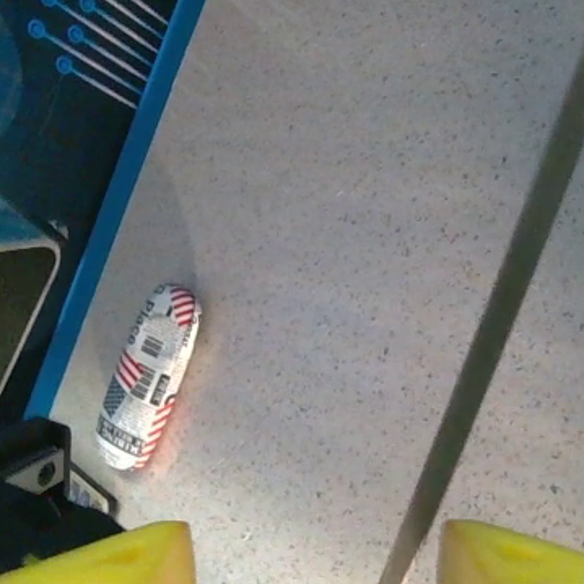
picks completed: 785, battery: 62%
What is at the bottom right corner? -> A yellow gripper finger
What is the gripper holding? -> The gripper isn't holding anything.
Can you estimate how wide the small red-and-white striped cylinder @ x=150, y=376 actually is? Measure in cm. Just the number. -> 5.7
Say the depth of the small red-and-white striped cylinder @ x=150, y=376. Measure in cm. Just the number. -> 53.2
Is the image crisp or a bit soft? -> A bit soft and grainy
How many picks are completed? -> 785 picks
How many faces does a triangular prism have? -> Five
